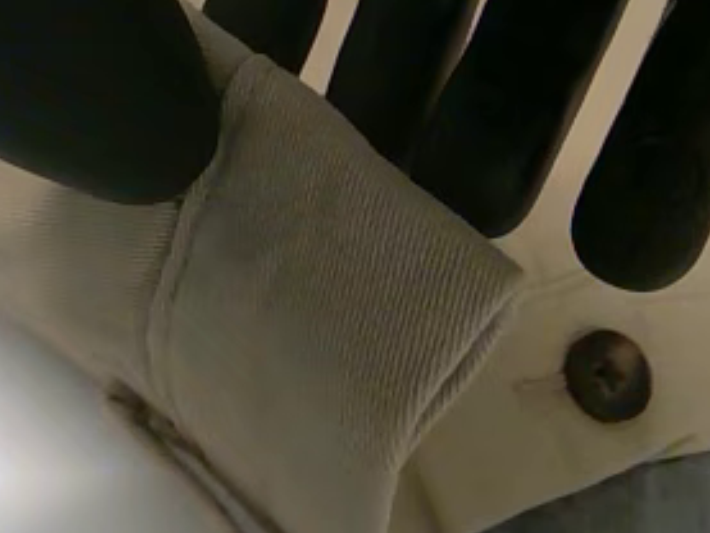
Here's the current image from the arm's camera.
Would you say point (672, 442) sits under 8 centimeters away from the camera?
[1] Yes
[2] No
[2]
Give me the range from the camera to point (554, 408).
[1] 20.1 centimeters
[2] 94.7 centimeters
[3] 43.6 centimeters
[1]
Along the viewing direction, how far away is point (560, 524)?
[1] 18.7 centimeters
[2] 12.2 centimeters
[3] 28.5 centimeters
[1]
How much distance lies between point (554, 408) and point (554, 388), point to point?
0.5 centimeters
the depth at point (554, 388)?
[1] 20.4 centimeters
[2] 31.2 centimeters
[1]
